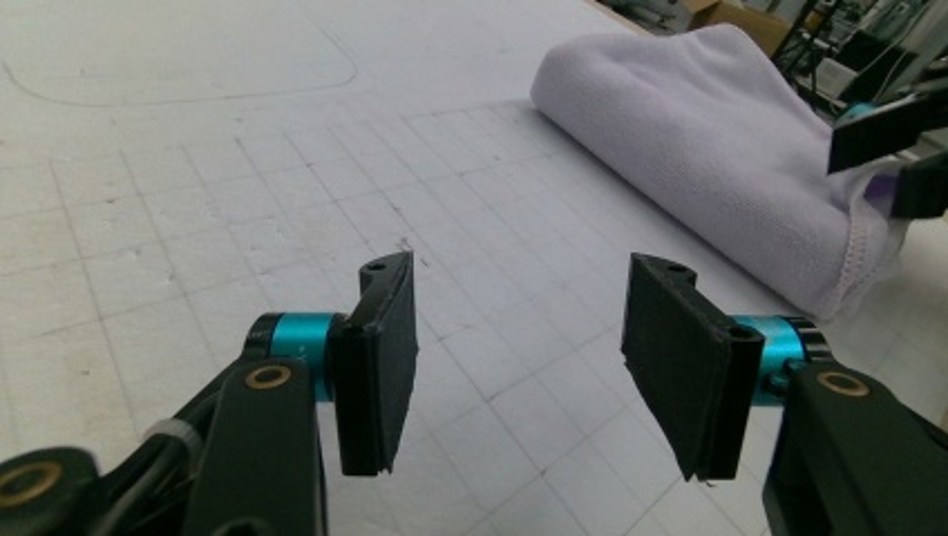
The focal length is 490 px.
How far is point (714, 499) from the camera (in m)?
0.141
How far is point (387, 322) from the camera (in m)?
0.081
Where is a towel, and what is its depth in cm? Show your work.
Pixel: (705, 144)
Edge pixels: (594, 34), (882, 264)
Size in the image = √((882 − 594)² + (264 − 34)²) = 369 px
Physical size ≈ 17.6 cm
Distance = focal length × physical size ÷ size in the image = 490 × 17.6 ÷ 369 = 23.4 cm
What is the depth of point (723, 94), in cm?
29.4
